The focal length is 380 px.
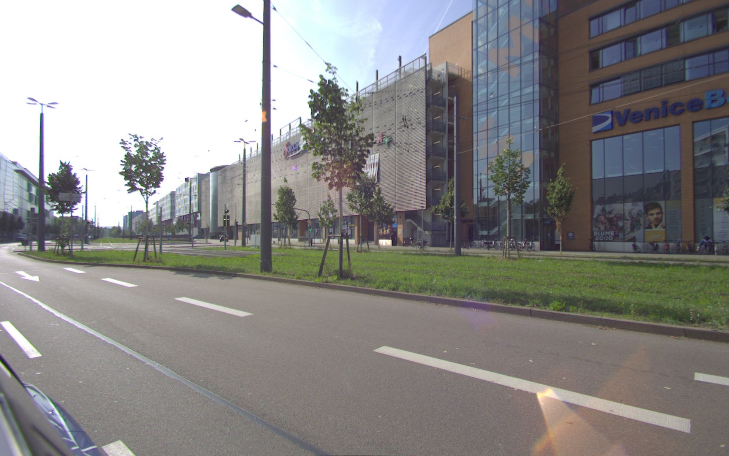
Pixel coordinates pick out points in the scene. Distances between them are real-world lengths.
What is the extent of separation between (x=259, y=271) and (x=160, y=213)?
1714 centimetres

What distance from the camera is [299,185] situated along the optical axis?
76527 mm

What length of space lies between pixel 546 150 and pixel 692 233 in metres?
14.5

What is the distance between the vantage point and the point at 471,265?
18.0 metres

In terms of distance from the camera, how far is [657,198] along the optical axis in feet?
106

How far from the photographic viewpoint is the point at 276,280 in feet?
36.0

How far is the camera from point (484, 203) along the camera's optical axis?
42.6 metres

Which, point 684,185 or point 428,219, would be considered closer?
point 684,185

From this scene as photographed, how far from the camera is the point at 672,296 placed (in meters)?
8.67

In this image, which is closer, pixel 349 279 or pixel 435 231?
pixel 349 279

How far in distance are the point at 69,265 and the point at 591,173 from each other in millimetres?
41383

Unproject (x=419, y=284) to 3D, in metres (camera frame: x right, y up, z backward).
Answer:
(1.64, -1.50, -10.18)

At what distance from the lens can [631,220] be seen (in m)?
33.9

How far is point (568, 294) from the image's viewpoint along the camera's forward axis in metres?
8.46

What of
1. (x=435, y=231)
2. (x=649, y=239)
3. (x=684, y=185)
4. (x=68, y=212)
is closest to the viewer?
(x=68, y=212)

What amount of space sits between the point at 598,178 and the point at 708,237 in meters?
9.72

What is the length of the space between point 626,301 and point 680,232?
32.3 meters

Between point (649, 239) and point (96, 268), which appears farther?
point (649, 239)

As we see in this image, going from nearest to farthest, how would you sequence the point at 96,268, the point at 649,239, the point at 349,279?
the point at 349,279, the point at 96,268, the point at 649,239

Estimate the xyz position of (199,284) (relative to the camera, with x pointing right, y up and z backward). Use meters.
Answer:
(-4.57, -1.61, -10.84)

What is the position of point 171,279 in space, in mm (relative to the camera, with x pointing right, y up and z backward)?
(-6139, -1670, -12408)

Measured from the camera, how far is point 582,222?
36.9 m

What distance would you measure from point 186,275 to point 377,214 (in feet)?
98.6
